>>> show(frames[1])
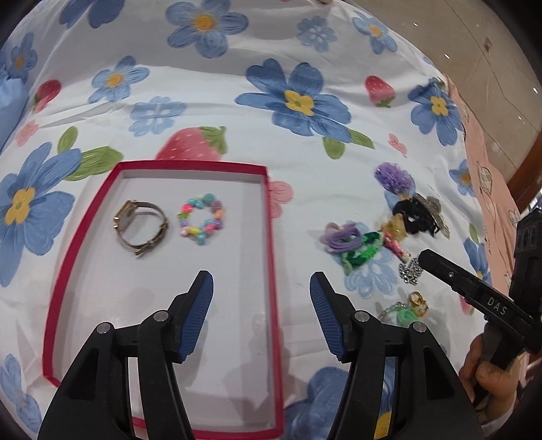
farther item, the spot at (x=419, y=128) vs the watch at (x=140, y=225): The spot at (x=419, y=128)
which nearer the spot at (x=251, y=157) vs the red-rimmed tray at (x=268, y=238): The red-rimmed tray at (x=268, y=238)
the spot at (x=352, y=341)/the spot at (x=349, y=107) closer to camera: The spot at (x=352, y=341)
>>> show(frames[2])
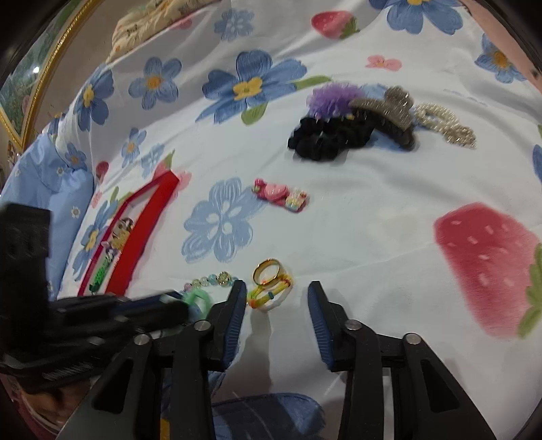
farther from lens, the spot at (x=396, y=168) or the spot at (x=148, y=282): The spot at (x=148, y=282)
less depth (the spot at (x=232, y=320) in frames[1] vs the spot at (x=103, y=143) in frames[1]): The spot at (x=232, y=320) in frames[1]
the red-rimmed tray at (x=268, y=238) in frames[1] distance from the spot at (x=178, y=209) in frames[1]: 4 inches
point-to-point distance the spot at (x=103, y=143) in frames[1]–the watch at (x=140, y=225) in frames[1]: 8 inches
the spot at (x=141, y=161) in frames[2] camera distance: 19 inches
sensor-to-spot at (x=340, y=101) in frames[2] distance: 8 inches
